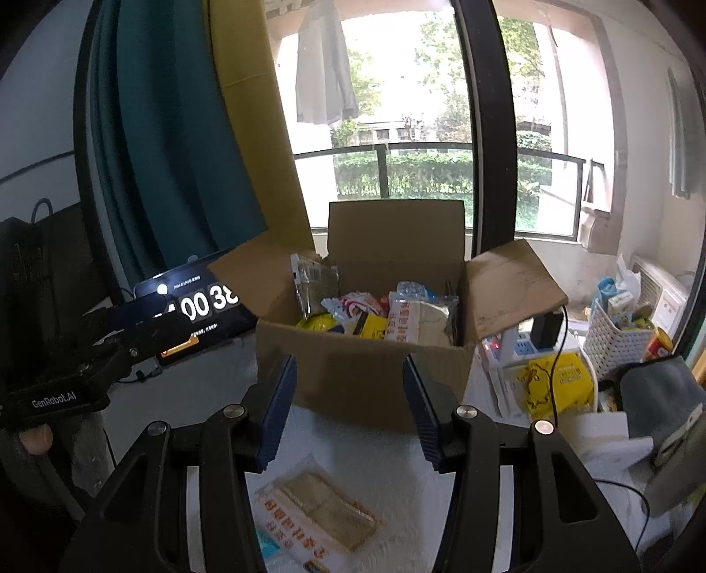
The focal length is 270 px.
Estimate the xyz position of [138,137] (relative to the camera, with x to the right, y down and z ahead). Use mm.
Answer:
(-435, -314, 372)

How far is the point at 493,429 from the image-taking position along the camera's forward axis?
2.67 inches

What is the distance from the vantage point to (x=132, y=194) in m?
0.462

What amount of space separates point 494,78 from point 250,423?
52.4 centimetres

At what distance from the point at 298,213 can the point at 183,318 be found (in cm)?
38.8

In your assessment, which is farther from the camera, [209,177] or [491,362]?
[209,177]

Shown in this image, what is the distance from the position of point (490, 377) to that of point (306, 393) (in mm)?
276

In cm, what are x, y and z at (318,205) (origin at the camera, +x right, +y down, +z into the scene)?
(-23.1, -64.2, 201.8)

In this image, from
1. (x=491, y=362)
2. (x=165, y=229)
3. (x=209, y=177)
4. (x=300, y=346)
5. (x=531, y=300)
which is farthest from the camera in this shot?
(x=165, y=229)

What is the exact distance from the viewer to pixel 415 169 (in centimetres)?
168.0

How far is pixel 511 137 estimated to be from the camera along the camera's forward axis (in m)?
0.341

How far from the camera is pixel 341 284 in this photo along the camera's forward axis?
547 mm

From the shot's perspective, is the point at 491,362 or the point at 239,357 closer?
the point at 491,362

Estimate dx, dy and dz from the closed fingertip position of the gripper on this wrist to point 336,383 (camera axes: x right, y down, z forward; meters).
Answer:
(-0.015, 0.075, 0.178)

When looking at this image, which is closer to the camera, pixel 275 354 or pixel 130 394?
pixel 275 354

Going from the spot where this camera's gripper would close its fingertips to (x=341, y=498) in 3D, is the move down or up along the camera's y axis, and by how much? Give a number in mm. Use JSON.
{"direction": "down", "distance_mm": 182}

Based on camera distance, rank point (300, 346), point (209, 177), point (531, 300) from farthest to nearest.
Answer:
point (209, 177) > point (300, 346) > point (531, 300)

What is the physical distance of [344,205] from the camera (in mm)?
519

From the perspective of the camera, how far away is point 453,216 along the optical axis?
45.2 centimetres

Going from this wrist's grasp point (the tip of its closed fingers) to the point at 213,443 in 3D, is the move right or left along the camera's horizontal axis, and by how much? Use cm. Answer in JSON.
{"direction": "left", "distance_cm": 4.0}

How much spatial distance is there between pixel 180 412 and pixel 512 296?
51.3 centimetres

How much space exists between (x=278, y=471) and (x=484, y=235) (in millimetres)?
481

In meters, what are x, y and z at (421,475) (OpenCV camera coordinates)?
(0.084, 0.215, 0.252)

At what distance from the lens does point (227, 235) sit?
1.648 feet

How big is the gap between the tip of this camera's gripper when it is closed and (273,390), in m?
0.046

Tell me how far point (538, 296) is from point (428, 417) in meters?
0.254

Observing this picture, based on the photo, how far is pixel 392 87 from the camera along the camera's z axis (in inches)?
55.13
